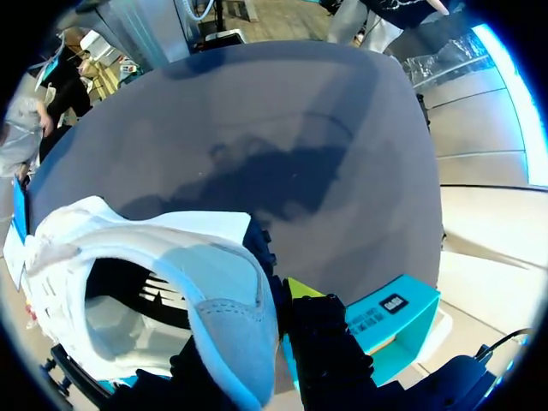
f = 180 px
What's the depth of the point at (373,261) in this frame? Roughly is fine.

It's about 36 centimetres away.

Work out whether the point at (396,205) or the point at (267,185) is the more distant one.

The point at (396,205) is the more distant one.

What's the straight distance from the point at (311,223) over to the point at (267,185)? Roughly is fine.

About 10 centimetres, straight-line.

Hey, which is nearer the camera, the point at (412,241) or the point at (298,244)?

Closer: the point at (298,244)

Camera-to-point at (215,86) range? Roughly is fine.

Maybe 27 centimetres.

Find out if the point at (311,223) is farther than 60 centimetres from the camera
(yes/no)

No.

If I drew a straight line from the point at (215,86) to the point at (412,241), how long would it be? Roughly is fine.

I get 59 centimetres.

